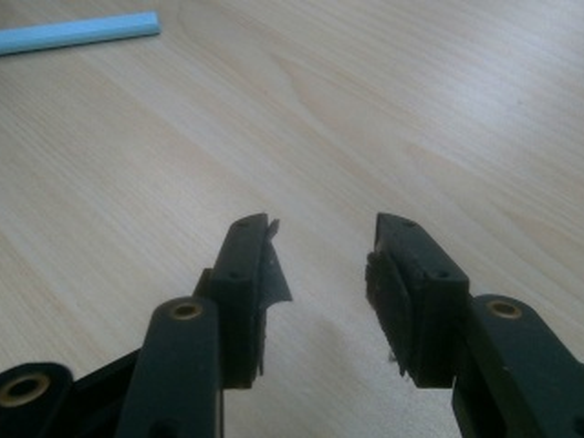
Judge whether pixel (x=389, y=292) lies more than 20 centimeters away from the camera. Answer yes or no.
no
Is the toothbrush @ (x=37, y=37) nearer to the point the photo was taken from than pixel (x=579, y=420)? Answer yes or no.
no
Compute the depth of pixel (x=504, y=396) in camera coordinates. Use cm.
The camera is 5.5 centimeters from pixel (x=504, y=396).
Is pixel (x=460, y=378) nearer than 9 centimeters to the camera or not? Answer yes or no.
yes
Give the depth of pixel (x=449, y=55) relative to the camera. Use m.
It's 0.219 meters away.
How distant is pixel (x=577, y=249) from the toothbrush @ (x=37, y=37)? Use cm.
27.3 centimeters
